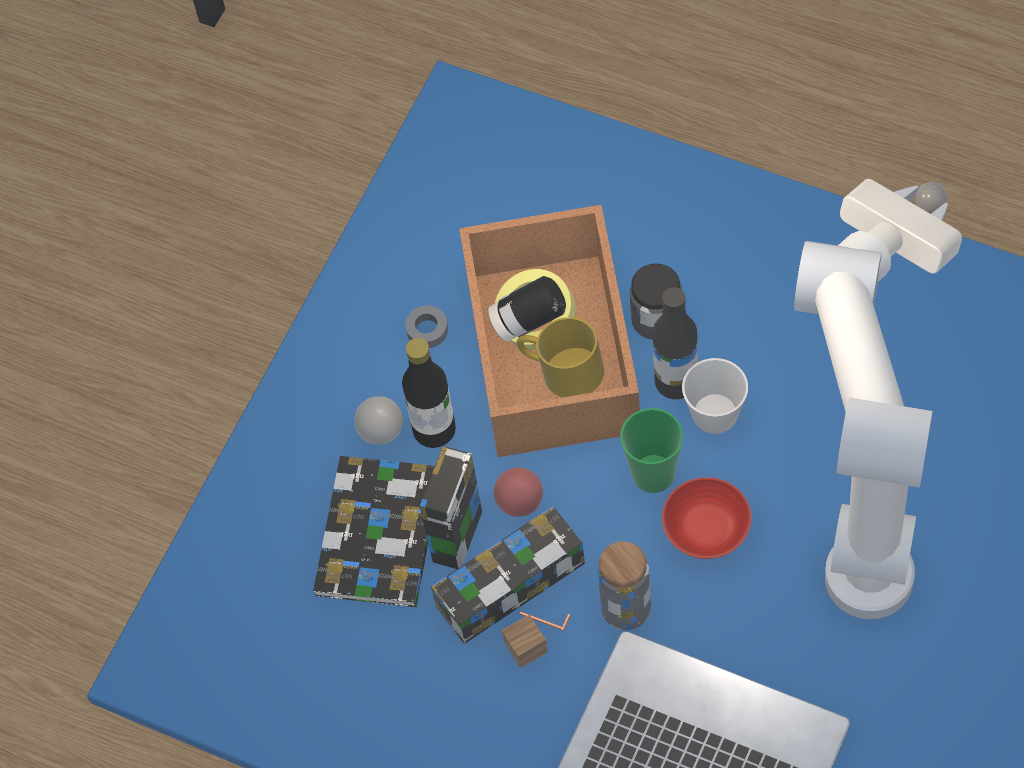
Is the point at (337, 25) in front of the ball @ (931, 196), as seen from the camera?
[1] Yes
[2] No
2
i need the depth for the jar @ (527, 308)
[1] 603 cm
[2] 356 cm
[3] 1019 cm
2
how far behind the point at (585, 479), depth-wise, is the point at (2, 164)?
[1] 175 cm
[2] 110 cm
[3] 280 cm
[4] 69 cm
2
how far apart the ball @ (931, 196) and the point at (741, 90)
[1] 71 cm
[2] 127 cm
2
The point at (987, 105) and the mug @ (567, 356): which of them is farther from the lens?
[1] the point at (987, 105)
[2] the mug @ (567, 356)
1
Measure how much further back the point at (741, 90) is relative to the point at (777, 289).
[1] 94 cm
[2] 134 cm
1
